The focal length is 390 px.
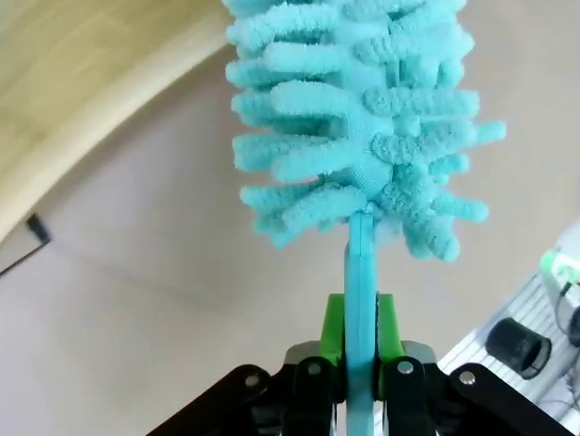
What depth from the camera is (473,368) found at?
92mm

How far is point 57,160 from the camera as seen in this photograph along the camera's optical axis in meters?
0.15

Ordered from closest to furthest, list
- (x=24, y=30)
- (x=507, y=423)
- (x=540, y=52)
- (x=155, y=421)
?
(x=507, y=423)
(x=24, y=30)
(x=155, y=421)
(x=540, y=52)

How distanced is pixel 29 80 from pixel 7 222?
20.0 centimetres

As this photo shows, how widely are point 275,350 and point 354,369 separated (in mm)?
283

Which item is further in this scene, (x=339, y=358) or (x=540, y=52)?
(x=540, y=52)

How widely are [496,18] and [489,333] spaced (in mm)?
520

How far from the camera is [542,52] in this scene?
1.327ft

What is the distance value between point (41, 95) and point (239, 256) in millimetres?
235

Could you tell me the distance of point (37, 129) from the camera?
27.9 centimetres

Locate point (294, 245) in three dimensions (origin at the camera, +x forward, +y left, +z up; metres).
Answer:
(0.359, -0.004, -0.025)

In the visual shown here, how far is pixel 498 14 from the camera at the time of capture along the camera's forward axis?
377 millimetres

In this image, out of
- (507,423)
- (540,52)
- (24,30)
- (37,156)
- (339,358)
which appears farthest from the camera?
(540,52)

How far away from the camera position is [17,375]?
304mm

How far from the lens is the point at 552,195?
0.45 m

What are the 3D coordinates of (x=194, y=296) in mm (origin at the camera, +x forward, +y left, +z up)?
(342, 88, -72)

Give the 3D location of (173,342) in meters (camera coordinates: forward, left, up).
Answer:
(0.344, 0.112, -0.120)

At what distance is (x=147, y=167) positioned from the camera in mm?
313

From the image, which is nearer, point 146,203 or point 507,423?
point 507,423

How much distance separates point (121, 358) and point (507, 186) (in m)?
0.47

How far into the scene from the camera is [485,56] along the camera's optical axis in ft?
1.25

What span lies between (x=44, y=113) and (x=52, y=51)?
56mm

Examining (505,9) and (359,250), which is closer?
(359,250)
